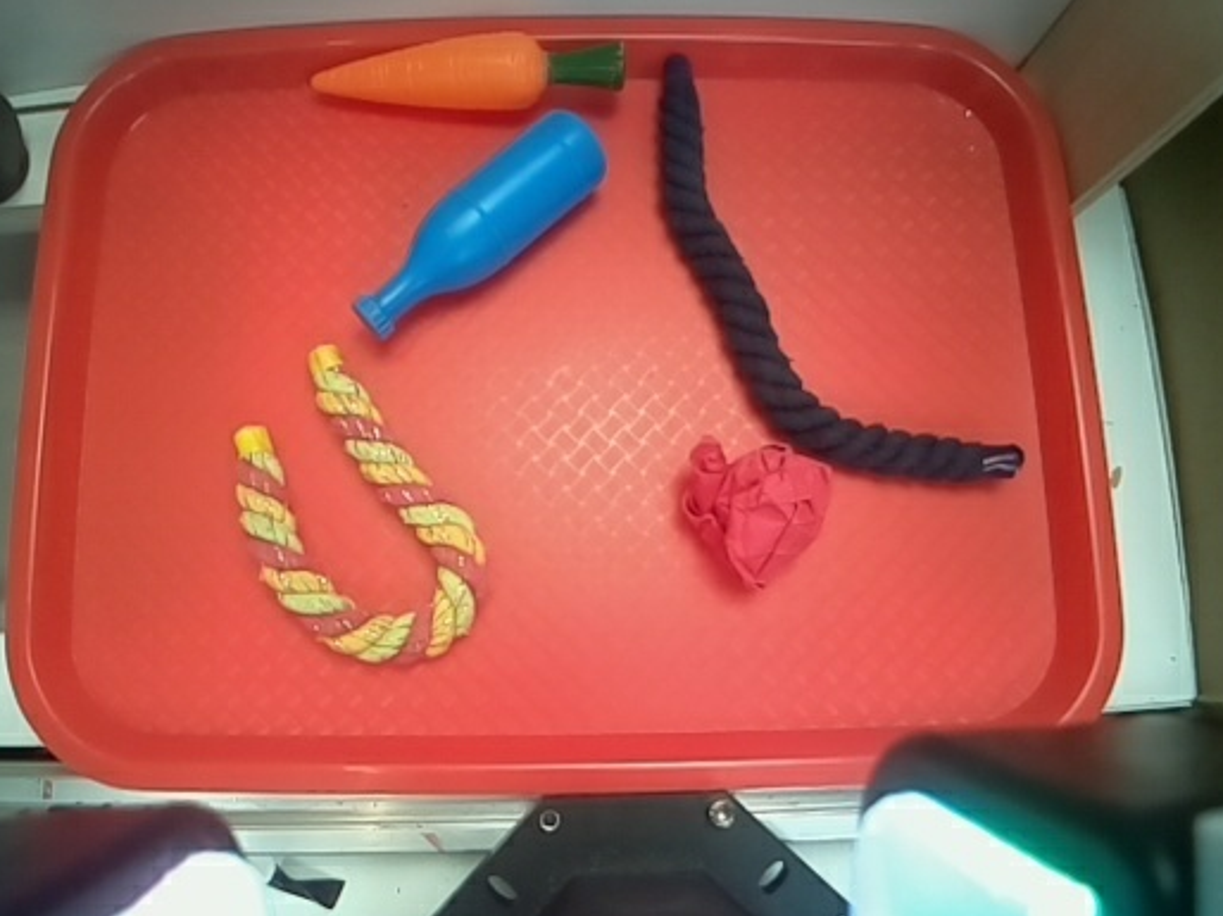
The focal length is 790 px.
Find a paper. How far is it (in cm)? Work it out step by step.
Position in the image: (760, 512)
Edges: (700, 444), (806, 550)
Size in pixels = √((806 - 700)² + (550 - 444)²) = 150 px
True size ≈ 5.3 cm
Distance from the camera = focal length · true size / size in pixels = 790 · 5.3 / 150 = 27.9 cm
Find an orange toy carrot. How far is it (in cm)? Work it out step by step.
Position in the image: (462, 70)
Edges: (324, 70), (622, 70)
Size in pixels = 622 - 324 = 298 px
True size ≈ 12.2 cm
Distance from the camera = focal length · true size / size in pixels = 790 · 12.2 / 298 = 32.3 cm
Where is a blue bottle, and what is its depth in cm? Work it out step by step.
Position in the image: (484, 222)
Edges: (364, 322), (595, 134)
Size in pixels = √((595 - 364)² + (322 - 134)²) = 298 px
True size ≈ 11.5 cm
Distance from the camera = focal length · true size / size in pixels = 790 · 11.5 / 298 = 30.5 cm
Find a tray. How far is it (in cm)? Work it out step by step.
Position in the image: (155, 236)
Edges: (24, 408), (1095, 408)
Size in pixels = 1095 - 24 = 1071 px
True size ≈ 41.7 cm
Distance from the camera = focal length · true size / size in pixels = 790 · 41.7 / 1071 = 30.8 cm
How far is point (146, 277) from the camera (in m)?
0.310
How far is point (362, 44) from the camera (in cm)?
31.3
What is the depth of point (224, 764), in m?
0.279
